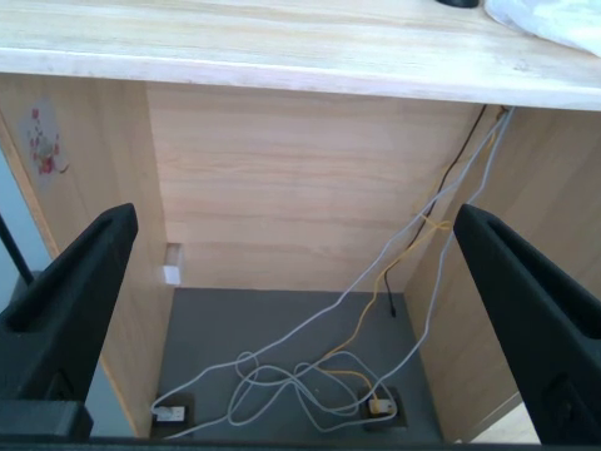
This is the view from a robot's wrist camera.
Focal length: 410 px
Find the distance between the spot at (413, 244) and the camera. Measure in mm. About 1186 millimetres
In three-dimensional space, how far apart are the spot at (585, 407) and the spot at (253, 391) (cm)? About 109.8 centimetres
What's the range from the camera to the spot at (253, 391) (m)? About 1.090 metres
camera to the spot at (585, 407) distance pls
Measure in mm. About 83 millimetres
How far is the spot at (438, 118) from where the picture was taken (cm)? About 93.0 centimetres
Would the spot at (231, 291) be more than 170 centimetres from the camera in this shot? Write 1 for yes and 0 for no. 0
